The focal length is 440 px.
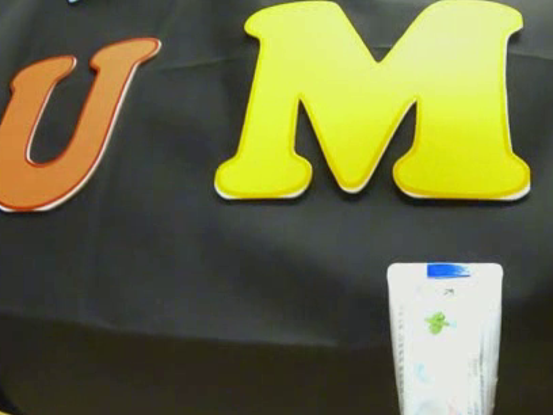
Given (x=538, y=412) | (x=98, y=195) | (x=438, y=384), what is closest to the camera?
(x=438, y=384)

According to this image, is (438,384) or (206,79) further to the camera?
(206,79)

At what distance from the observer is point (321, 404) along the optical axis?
423mm

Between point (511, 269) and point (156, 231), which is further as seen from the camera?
point (156, 231)

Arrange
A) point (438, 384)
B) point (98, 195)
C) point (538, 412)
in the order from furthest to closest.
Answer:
point (98, 195) > point (538, 412) > point (438, 384)

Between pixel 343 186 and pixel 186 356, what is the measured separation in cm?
27.1

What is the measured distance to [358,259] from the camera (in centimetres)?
44.0

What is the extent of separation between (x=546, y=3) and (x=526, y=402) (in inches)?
22.85

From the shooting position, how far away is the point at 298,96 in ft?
1.624

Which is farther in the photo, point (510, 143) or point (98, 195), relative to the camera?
point (98, 195)

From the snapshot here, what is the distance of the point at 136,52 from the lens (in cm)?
57.6

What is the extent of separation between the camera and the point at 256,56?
20.85 inches

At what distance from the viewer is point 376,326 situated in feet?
1.385

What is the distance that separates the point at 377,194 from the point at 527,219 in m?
0.165

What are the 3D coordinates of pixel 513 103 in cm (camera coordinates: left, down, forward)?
(-25.2, -14.4, 42.6)

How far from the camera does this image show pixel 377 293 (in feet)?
1.401

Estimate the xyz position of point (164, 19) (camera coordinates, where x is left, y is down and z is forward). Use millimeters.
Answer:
(198, -316, 591)

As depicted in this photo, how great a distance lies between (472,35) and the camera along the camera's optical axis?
0.453m

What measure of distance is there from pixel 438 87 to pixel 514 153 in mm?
122

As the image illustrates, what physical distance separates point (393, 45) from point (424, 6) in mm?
82

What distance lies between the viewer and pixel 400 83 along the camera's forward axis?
1.526 ft

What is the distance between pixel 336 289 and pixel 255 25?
1.301 feet

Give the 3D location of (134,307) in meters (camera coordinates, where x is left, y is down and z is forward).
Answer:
(0.174, 0.119, 0.483)
